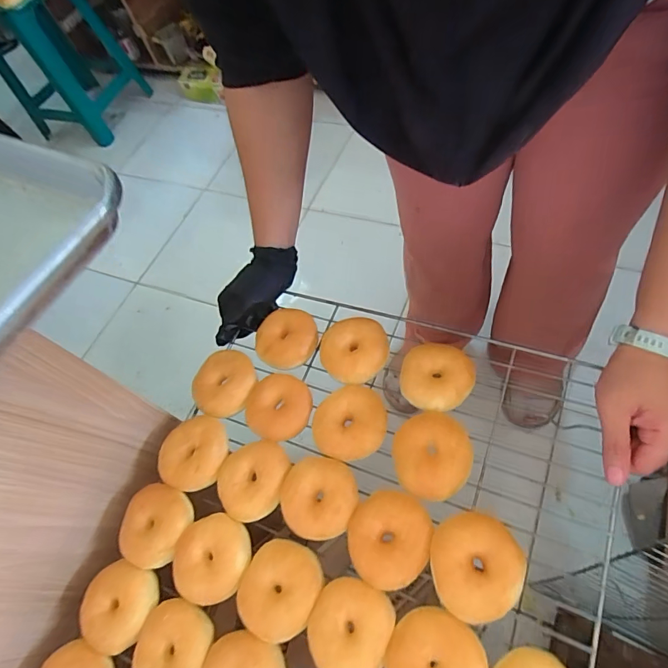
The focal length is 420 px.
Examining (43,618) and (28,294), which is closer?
(28,294)

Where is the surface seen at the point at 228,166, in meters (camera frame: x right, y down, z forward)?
(-0.352, -0.564, 1.445)

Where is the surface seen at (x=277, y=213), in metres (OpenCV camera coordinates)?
(-0.060, -0.130, 0.460)

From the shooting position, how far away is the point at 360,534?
0.332 m

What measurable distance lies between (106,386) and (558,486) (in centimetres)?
79.1

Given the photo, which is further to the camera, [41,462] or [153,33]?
[153,33]

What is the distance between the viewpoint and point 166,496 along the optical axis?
390 mm

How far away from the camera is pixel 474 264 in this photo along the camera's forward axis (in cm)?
67.4

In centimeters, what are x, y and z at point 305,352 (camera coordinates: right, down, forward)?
(-2.9, 2.0, 43.1)

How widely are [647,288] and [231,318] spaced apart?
0.397 meters

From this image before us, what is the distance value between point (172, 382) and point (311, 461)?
98.2cm

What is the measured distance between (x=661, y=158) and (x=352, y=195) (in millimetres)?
912

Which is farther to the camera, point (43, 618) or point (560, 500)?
point (560, 500)

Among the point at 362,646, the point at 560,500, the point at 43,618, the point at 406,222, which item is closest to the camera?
the point at 362,646

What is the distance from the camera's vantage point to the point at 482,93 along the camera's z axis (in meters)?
0.222

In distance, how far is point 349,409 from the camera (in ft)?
1.270

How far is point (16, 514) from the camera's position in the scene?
13.33 inches

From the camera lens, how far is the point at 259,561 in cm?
35.1

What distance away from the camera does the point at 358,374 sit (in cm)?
39.9

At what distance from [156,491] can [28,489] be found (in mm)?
98

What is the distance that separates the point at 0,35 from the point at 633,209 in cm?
204.6

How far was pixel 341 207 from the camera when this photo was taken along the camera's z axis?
121.6 centimetres

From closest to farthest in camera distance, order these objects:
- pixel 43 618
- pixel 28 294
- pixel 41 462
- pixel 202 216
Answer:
pixel 28 294 < pixel 41 462 < pixel 43 618 < pixel 202 216
